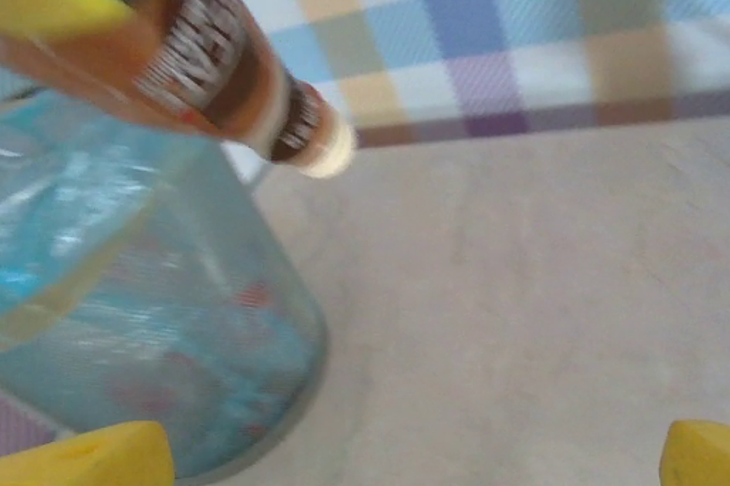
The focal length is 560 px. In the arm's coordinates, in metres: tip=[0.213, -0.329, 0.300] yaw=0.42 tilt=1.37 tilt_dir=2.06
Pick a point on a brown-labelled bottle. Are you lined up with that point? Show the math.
Brown-labelled bottle: pixel (203, 36)
Going straight down, the gripper lands: below the picture
Offset right in the picture ≈ -0.049 m
Offset up in the picture ≈ 0.119 m
Picture right, in the arm's axes = (cos(yaw), sin(yaw)) = (cos(0.42), sin(0.42)) = (0.913, 0.408)
Picture up, in the arm's axes = (-sin(yaw), cos(yaw)) = (-0.408, 0.913)
Move = offset right × picture right + offset up × picture up = -0.049 × (0.913, 0.408) + 0.119 × (-0.408, 0.913) = (-0.093, 0.089) m
New position = tip + move = (0.213, -0.329) + (-0.093, 0.089) = (0.120, -0.240) m
Length of the move = √((-0.093)² + 0.089²) = 0.129 m
Lined up (within 0.02 m)? 0.129 ≥ 0.02, so no
